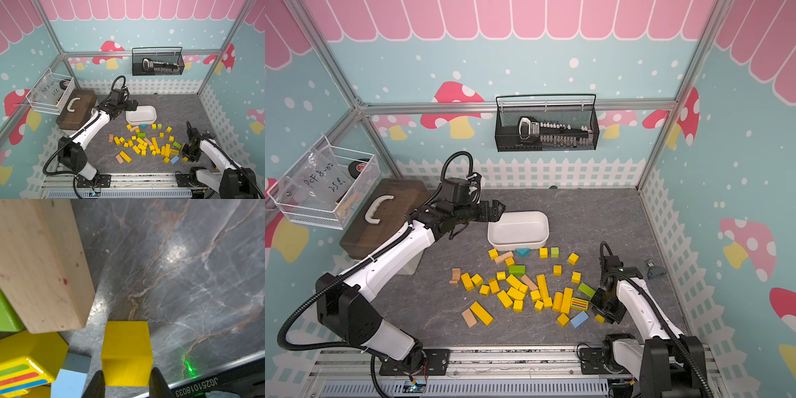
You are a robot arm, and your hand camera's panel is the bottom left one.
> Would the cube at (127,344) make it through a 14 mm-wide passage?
No.
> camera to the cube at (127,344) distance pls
Approximately 90 mm.
